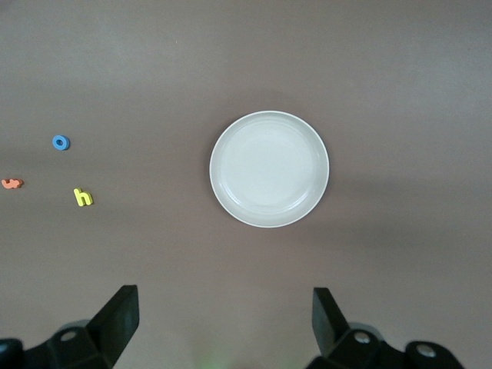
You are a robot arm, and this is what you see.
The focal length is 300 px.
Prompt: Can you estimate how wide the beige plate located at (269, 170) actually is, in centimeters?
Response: 20.0cm

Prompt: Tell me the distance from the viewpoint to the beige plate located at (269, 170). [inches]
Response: 20.3in

